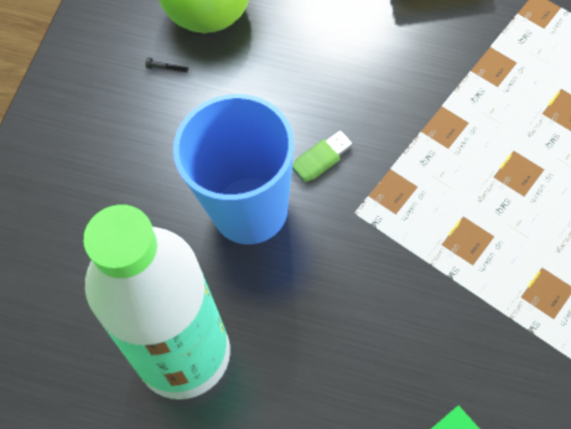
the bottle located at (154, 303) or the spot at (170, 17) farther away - The spot at (170, 17).
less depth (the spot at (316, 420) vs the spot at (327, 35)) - The spot at (316, 420).
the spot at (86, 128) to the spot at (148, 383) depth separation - 9.3 cm.
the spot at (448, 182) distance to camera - 64.4 cm.
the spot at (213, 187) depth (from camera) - 63.6 cm.
